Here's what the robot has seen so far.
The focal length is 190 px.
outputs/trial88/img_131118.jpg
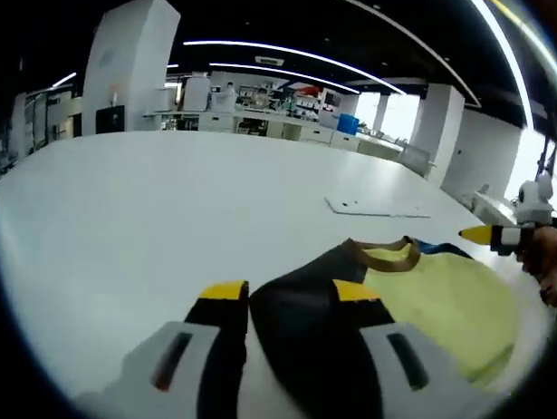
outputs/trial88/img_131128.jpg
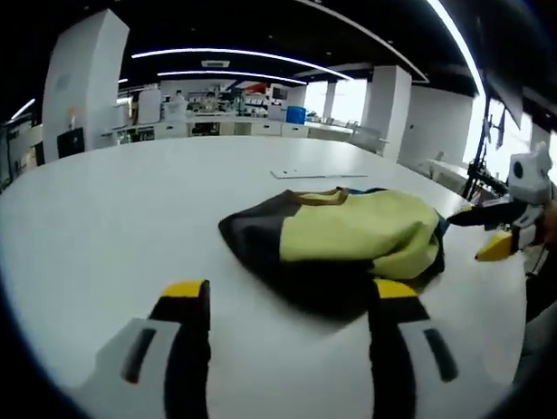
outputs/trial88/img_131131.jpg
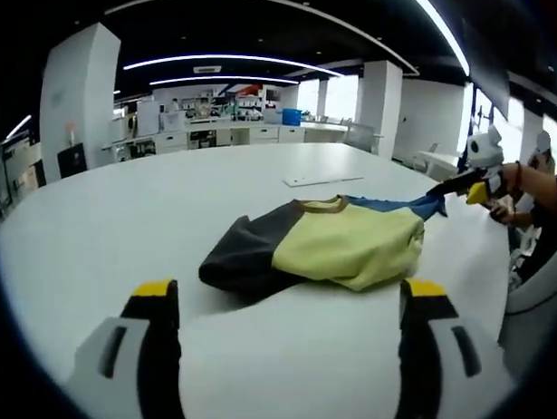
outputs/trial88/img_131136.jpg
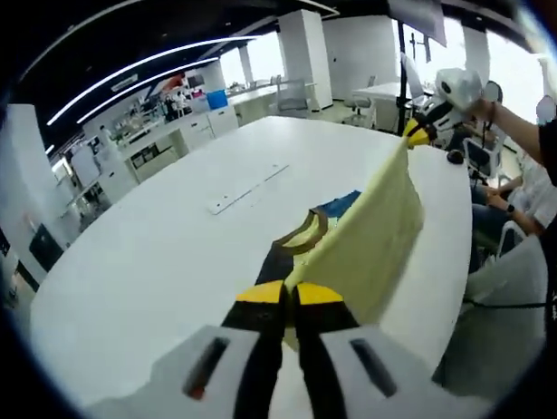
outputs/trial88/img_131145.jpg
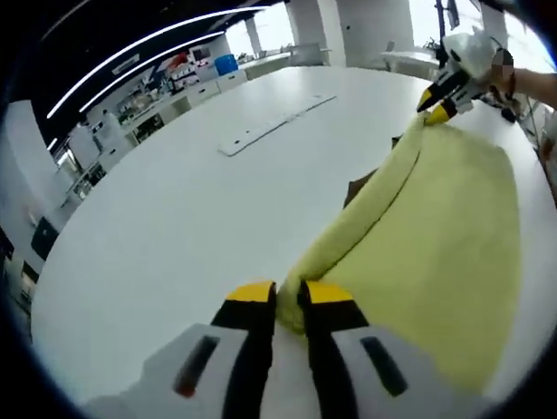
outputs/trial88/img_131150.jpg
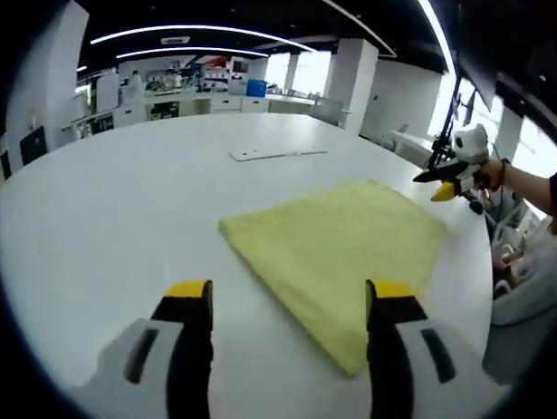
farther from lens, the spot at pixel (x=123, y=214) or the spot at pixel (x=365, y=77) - the spot at pixel (x=365, y=77)
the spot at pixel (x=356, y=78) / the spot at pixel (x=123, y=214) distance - 472.4 centimeters
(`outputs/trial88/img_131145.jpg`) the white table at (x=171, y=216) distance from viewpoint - 23.2 centimeters
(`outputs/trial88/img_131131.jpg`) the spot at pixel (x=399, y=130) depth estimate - 424.1 centimeters
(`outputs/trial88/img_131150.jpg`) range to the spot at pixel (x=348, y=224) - 26.9 centimeters
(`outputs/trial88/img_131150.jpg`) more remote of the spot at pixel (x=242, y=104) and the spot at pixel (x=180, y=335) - the spot at pixel (x=242, y=104)
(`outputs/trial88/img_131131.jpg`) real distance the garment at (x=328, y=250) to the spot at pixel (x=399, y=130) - 565.0 centimeters
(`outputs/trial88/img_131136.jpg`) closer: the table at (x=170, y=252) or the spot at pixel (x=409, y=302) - the spot at pixel (x=409, y=302)
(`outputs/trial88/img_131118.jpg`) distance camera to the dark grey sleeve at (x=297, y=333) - 12.1 centimeters
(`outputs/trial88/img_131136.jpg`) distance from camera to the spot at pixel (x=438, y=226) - 31.5 centimeters
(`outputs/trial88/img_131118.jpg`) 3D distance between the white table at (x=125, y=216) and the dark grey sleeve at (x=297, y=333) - 26.2 centimeters
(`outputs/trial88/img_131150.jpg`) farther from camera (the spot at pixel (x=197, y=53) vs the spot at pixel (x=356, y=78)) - the spot at pixel (x=197, y=53)
